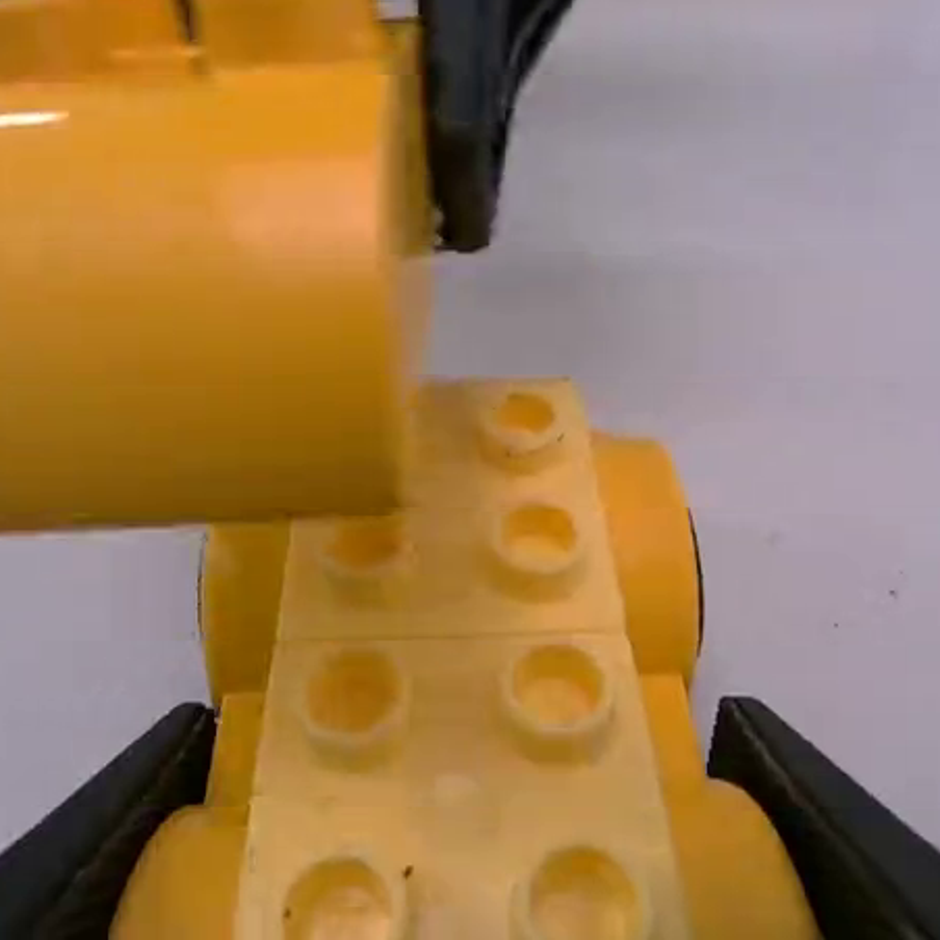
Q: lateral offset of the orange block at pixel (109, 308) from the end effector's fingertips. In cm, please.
Best guess: 1.9 cm left.
